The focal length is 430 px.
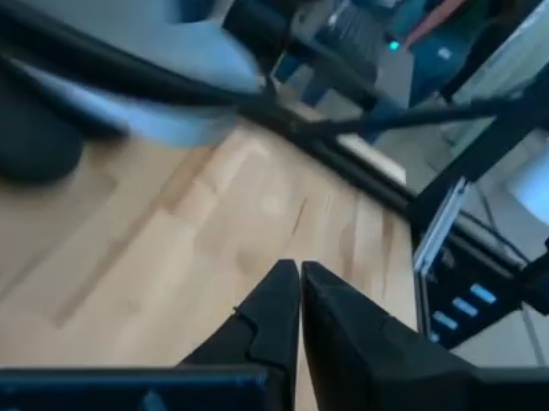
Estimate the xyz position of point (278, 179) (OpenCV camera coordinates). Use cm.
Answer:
(0.5, -3.5, 57.7)

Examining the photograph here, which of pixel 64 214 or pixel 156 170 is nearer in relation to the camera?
pixel 64 214

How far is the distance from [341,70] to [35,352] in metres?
0.716

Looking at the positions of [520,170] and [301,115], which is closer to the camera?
[301,115]

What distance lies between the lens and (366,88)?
831mm

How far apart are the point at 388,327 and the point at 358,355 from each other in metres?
0.010

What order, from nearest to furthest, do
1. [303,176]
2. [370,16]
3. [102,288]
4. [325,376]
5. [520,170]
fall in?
[325,376]
[102,288]
[303,176]
[370,16]
[520,170]

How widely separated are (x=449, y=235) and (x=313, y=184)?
0.789 feet

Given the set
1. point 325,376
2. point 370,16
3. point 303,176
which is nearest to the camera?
point 325,376

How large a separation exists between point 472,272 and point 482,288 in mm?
35

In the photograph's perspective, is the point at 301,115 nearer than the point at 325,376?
No

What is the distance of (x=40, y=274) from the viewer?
1.007ft

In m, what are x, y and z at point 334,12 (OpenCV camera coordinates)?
(0.143, -0.461, 1.031)

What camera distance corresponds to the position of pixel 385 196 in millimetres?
672

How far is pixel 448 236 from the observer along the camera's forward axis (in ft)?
2.238

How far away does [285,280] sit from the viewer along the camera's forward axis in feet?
0.298

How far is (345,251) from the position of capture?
0.544 metres

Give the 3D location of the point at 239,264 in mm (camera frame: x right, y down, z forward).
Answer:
(-35, 59, 428)

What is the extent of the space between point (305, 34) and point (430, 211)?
0.444m

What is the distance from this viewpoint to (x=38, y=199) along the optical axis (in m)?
0.349

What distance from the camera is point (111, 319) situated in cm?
31.4

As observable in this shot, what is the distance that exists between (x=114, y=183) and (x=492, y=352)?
7.049 feet

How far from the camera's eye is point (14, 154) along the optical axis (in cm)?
33.0
